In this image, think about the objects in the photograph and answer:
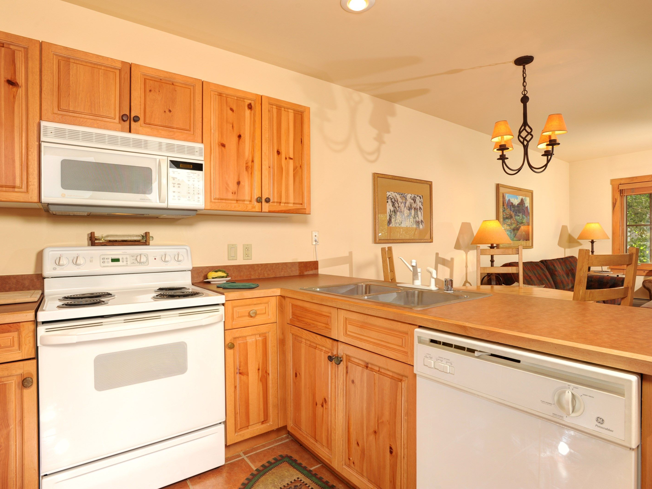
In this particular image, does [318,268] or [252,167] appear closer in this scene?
[252,167]

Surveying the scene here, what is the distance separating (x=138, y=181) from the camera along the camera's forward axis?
77.1 inches

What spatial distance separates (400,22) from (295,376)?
2.20m

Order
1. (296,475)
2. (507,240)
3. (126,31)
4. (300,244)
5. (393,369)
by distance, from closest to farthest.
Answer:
(393,369) → (296,475) → (126,31) → (300,244) → (507,240)

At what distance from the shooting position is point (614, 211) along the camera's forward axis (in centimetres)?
574

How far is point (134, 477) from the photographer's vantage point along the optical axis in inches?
64.8

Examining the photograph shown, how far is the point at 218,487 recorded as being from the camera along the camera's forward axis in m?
1.76

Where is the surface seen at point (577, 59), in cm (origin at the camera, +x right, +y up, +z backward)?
(189, 139, -274)

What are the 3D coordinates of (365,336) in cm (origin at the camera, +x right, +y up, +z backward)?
(17, -39, -155)

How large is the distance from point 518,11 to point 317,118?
5.02 feet

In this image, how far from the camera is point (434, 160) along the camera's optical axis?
4019 mm

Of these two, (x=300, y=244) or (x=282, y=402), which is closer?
(x=282, y=402)

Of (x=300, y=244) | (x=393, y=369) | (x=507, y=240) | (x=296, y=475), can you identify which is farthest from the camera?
(x=507, y=240)

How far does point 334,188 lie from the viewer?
314 centimetres

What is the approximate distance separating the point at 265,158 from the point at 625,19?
7.85 feet

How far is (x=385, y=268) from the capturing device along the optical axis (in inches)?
122

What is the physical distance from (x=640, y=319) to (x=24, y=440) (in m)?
2.31

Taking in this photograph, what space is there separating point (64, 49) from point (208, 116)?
2.38ft

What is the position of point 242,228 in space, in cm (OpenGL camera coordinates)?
(-61, 12, -266)

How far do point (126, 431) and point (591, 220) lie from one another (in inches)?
274

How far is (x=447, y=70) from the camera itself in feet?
9.49

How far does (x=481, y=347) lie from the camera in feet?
3.64

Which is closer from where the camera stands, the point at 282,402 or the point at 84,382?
the point at 84,382
